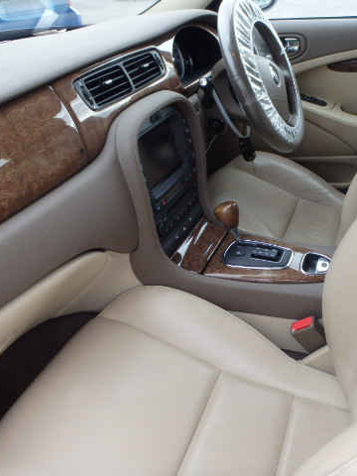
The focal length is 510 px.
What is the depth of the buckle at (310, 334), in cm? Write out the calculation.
Endpoints: (300, 319), (316, 350)
Real size ≈ 6.3 cm
Size in the image = √((316 − 300)² + (350 − 319)²) = 35 px
Distance from the camera = focal length × real size / size in the image = 510 × 6.3 / 35 = 91.8 cm
